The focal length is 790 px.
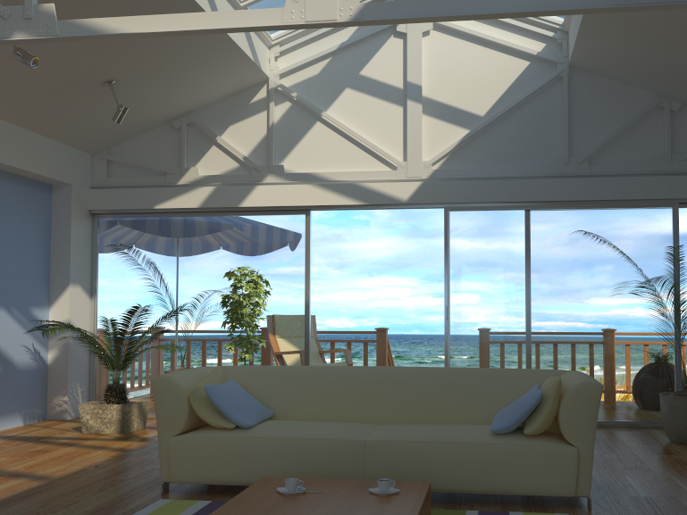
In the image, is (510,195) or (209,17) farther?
(510,195)

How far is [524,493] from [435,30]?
4.81 metres

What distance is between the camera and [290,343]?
24.6 feet

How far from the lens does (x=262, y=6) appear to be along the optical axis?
695cm

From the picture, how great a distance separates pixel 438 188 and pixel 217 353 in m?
2.62

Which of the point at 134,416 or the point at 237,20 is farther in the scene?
the point at 134,416

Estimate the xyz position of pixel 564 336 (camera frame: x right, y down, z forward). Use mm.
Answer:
(1970, 702, 6983)

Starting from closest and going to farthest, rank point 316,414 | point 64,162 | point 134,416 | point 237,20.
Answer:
point 237,20, point 316,414, point 134,416, point 64,162

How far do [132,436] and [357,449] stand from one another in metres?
2.95

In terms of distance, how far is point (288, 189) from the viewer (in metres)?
7.49

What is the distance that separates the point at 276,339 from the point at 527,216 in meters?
2.61

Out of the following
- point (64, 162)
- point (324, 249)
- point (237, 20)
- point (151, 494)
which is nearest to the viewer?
point (237, 20)

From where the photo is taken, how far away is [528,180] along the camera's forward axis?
23.2 feet

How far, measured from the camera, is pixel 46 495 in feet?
14.2

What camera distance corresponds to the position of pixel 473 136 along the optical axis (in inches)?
287

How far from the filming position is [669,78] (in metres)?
6.52

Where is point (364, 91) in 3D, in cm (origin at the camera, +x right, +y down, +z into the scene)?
(20, -157, 752)

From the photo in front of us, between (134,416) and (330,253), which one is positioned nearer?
(134,416)

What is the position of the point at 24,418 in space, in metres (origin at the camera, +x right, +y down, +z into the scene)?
(-2.82, 1.43, 7.12)

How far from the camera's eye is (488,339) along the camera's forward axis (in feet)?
23.3

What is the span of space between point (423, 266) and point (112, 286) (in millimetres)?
7012

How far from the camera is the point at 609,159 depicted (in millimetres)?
7044

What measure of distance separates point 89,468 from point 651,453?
3.82 metres
